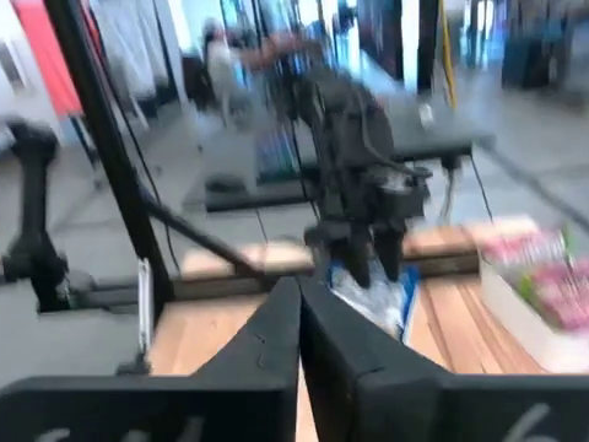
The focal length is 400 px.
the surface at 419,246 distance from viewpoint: 83 cm
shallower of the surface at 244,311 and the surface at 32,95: the surface at 244,311
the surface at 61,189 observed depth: 390 cm
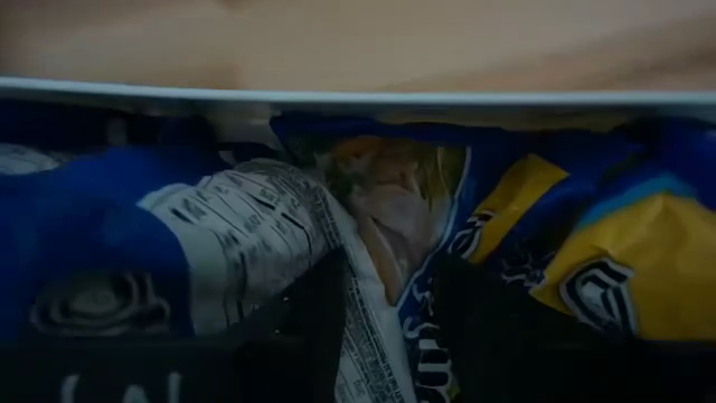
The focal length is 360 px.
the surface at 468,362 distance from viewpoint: 8 cm
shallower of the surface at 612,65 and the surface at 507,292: the surface at 507,292
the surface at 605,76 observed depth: 14 cm
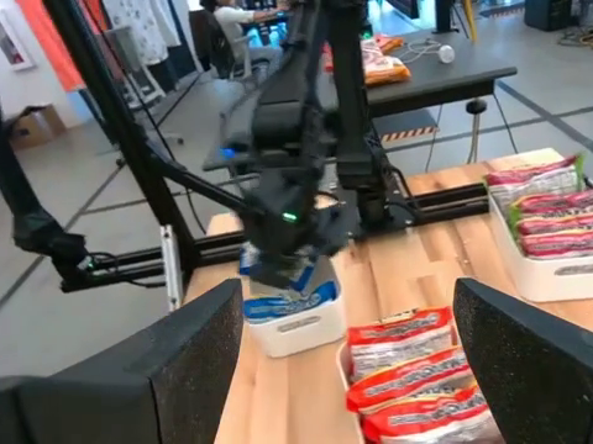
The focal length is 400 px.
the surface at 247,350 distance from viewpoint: 59 cm
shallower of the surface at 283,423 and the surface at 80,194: the surface at 283,423
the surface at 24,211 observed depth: 71 cm
